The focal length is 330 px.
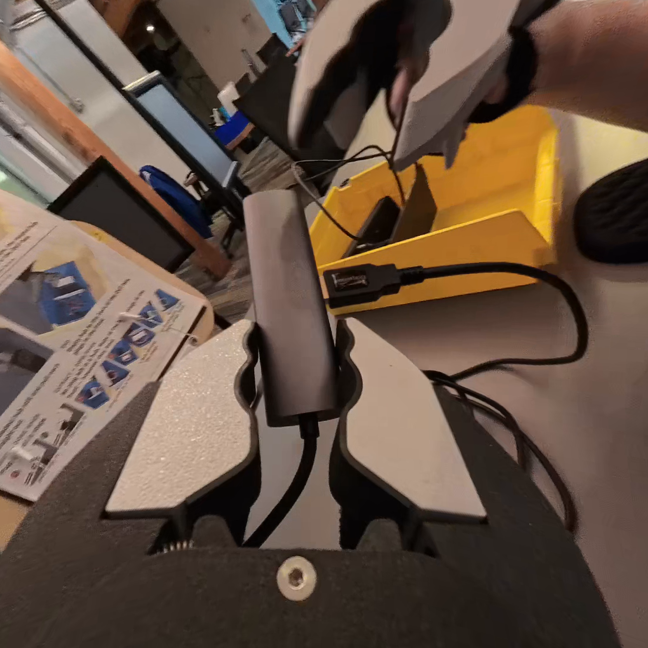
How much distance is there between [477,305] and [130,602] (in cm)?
39.5

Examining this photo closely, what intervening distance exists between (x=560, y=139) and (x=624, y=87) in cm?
28.5

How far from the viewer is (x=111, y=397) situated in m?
0.361

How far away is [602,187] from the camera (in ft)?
1.196

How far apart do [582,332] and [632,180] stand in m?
0.175

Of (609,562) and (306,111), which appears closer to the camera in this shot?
(306,111)

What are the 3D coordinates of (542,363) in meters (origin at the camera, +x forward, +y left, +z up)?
(0.296, -0.184, -0.036)

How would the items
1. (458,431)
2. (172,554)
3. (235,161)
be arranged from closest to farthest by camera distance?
(172,554) < (458,431) < (235,161)

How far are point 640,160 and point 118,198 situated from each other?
3.256ft

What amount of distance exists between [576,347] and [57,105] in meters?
3.332

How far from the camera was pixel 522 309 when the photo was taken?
0.346 m

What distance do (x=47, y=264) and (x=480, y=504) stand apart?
1.600 feet

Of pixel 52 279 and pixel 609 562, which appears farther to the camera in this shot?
pixel 52 279

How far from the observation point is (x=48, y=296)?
1.201 feet

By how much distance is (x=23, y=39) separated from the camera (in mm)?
3819

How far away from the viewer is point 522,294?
35.8 cm

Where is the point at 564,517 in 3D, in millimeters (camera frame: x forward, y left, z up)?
(226, -160, -131)

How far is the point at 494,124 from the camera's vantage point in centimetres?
43.8

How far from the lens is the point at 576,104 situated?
0.256 meters

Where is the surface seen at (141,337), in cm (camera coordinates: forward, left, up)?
(40.1, 23.1, -1.9)

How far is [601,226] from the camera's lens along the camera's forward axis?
33.6cm

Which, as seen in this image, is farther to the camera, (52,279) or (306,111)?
(52,279)

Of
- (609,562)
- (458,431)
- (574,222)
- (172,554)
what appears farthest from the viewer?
(574,222)
